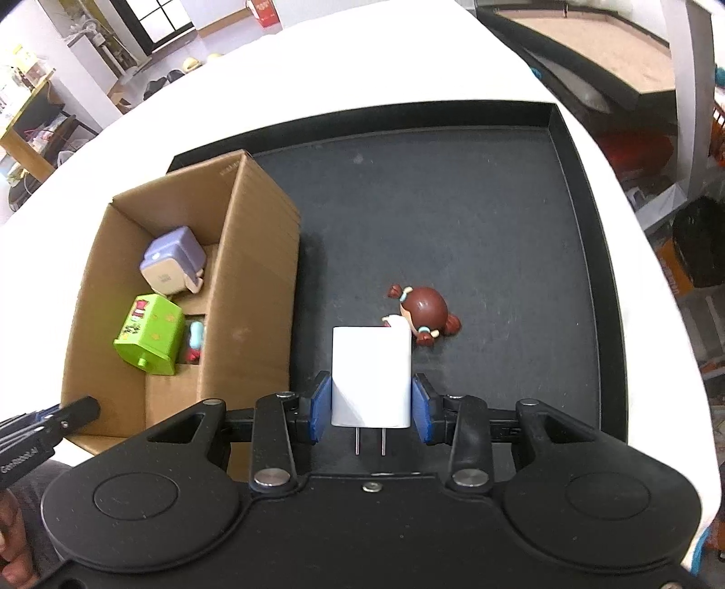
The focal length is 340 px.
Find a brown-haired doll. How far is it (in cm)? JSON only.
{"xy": [424, 309], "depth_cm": 20.9}
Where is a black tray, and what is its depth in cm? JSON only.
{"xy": [469, 199], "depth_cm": 25.8}
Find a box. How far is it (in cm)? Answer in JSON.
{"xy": [245, 224], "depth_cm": 18.1}
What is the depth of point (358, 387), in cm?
13.0
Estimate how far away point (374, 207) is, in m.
0.272
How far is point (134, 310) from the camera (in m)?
0.224
